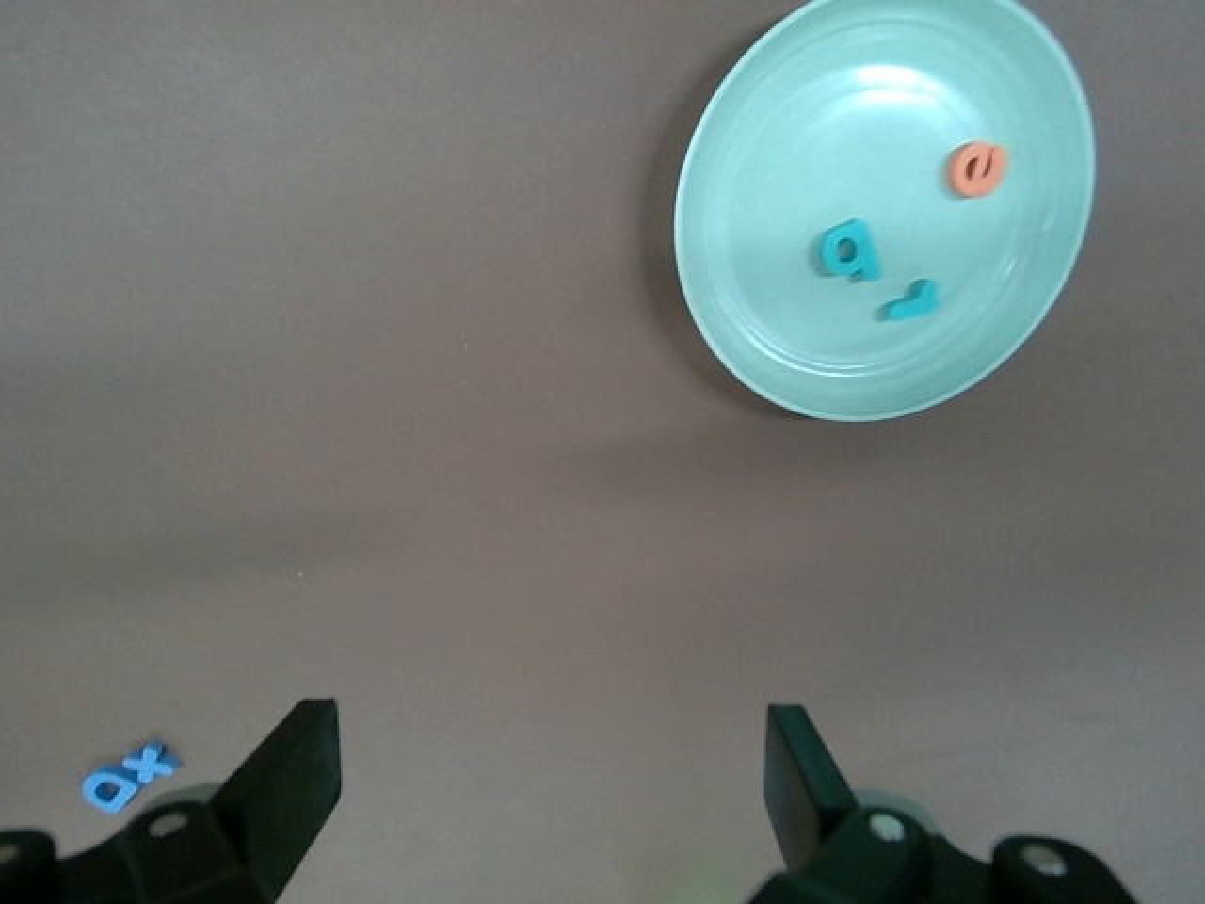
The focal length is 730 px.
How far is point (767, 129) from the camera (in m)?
0.34
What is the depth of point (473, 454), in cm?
39.8
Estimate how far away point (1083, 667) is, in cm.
47.8
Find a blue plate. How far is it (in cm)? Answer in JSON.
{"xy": [838, 123], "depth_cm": 34.1}
